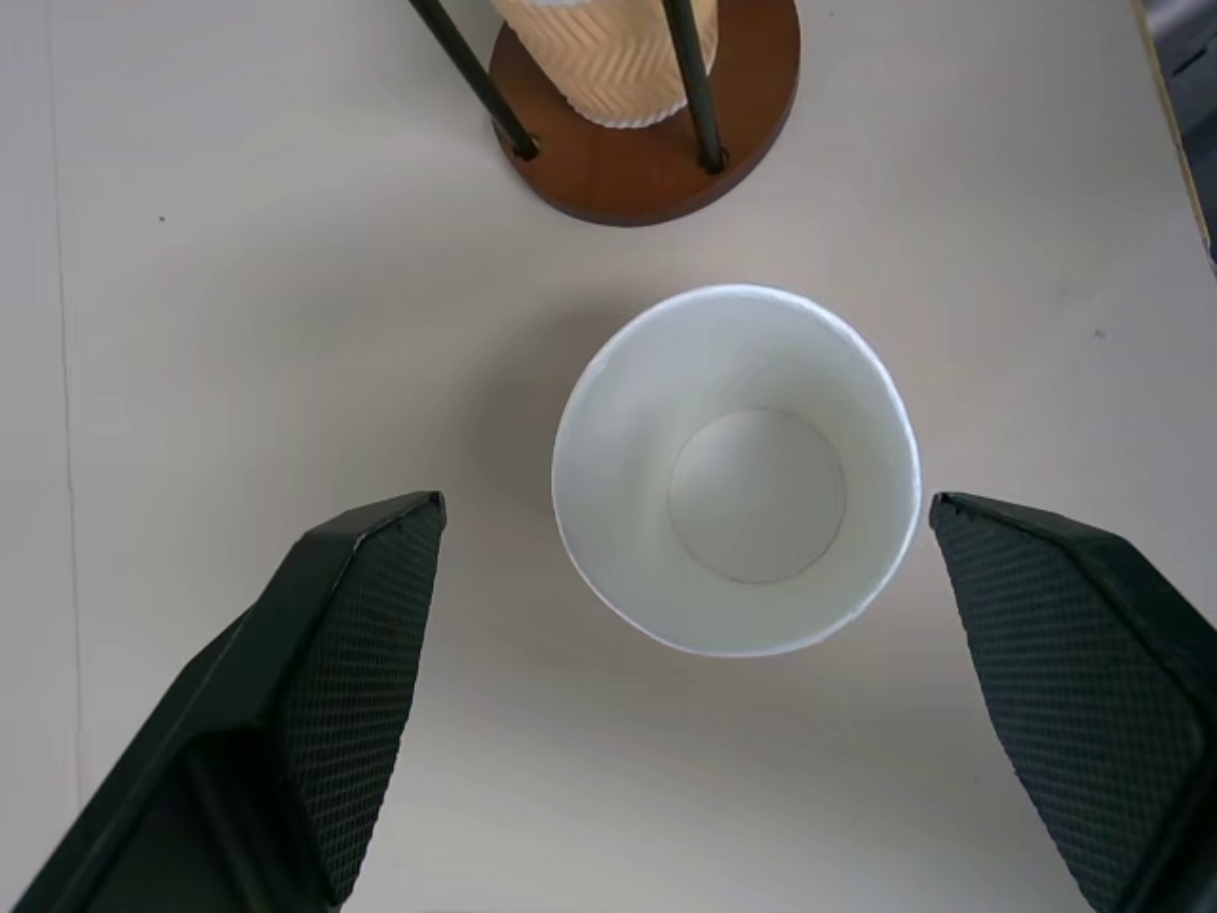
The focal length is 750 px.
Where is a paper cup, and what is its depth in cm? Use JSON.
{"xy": [736, 466], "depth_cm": 23.8}
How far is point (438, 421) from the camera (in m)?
0.266
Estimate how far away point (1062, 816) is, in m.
0.075
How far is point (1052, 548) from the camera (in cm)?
7.6
